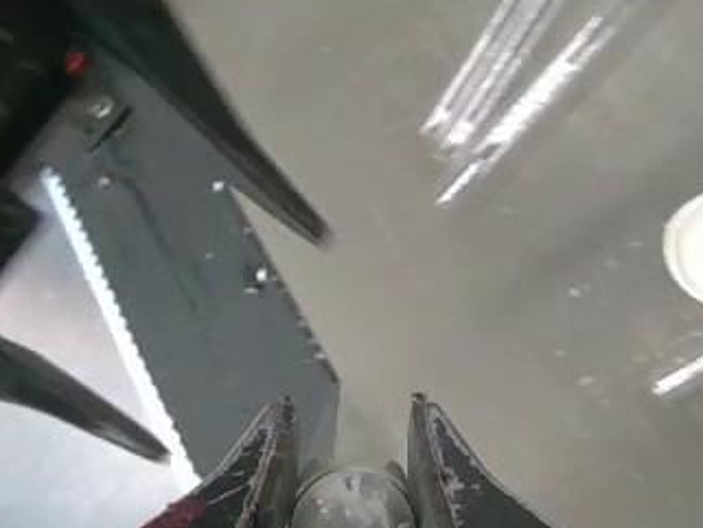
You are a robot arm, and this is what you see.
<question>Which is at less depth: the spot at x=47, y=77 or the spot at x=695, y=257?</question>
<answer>The spot at x=47, y=77.</answer>
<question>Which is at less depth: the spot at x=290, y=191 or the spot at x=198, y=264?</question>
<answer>The spot at x=290, y=191.</answer>
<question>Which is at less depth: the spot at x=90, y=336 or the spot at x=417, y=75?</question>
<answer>The spot at x=417, y=75.</answer>
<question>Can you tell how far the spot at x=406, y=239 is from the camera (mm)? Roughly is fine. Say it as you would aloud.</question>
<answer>Four hundred fifty-nine millimetres.</answer>
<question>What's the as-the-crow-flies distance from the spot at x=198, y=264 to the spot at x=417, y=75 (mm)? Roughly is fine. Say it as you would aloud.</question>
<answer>One hundred eighty-one millimetres.</answer>
